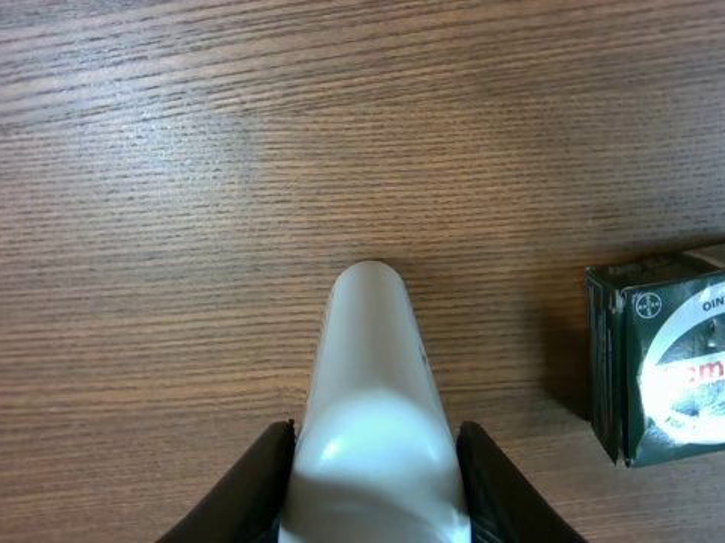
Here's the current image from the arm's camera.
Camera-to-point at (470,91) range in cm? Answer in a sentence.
It's roughly 15.2 cm from the lens.

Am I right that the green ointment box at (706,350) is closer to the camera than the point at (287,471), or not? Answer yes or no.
No

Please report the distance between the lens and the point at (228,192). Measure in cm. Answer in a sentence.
Its depth is about 16.2 cm.

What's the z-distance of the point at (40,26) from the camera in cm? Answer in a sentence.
Its depth is about 15.0 cm.

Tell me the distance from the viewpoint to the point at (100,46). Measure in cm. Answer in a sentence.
Its depth is about 15.1 cm.

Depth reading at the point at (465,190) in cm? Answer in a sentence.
It's about 16.0 cm away.

